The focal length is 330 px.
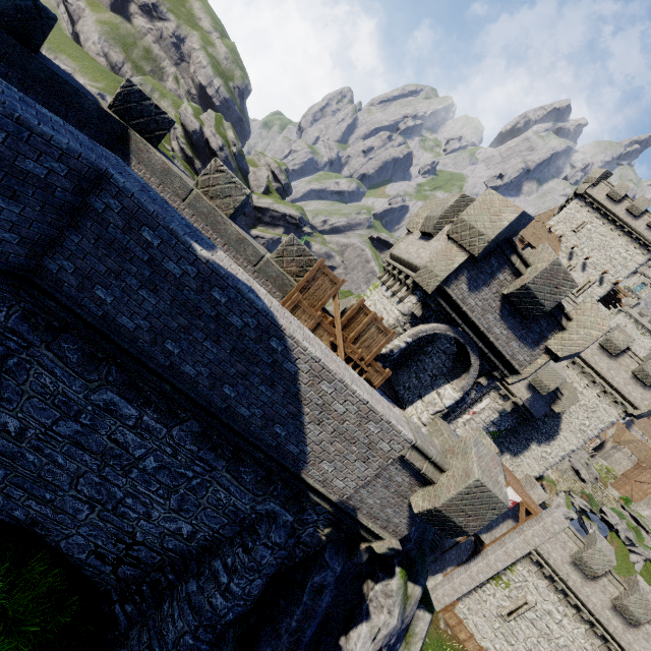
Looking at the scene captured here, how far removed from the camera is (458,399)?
41.0 feet

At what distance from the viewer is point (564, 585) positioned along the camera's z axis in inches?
814

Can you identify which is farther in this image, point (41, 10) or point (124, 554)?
point (124, 554)

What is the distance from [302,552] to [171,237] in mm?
9144

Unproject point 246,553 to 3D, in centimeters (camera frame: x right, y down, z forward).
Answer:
(-211, 611, 870)

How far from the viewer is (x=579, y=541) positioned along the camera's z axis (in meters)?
20.5

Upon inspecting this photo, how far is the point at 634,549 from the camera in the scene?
45062 mm

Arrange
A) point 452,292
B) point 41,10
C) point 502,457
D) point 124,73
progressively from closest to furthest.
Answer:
1. point 41,10
2. point 452,292
3. point 502,457
4. point 124,73

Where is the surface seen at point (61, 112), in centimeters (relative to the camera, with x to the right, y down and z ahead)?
(-636, -514, 785)

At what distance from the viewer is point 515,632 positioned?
2170 centimetres

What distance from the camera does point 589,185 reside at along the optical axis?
119 feet

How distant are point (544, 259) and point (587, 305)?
2676 mm

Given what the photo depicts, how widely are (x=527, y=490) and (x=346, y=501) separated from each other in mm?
24162

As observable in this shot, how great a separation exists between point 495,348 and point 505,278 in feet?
8.28

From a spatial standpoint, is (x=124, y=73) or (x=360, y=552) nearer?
(x=360, y=552)

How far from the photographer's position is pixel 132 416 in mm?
7680

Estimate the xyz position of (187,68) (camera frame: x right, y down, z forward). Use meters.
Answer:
(-29.03, -54.10, 68.56)

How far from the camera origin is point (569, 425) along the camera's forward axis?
26344 millimetres

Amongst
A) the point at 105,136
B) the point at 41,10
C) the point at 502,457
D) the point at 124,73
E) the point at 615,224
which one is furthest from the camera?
the point at 124,73

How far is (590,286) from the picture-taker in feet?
119

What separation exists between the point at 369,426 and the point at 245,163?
6367 centimetres

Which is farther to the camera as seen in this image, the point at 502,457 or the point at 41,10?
the point at 502,457

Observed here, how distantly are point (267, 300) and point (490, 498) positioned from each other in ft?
22.5
